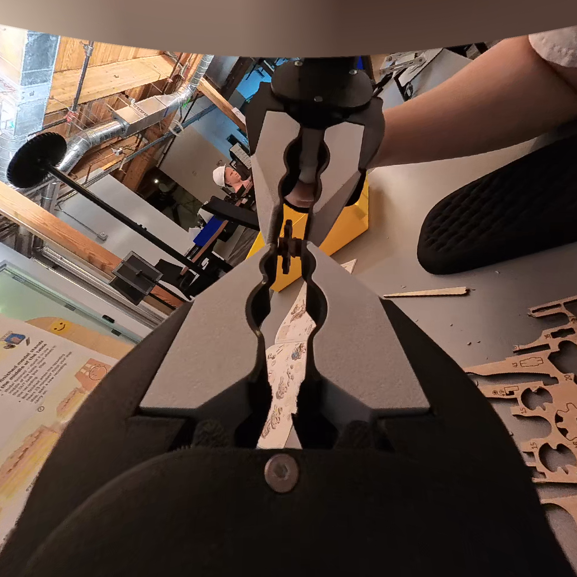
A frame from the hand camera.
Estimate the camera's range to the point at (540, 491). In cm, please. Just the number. 16.4
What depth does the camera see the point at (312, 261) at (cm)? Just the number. 11.6
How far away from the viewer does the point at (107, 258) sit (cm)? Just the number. 284.9
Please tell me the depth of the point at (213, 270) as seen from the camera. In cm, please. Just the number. 271.8
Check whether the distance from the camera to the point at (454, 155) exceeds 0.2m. Yes
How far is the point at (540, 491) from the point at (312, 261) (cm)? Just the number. 18.4
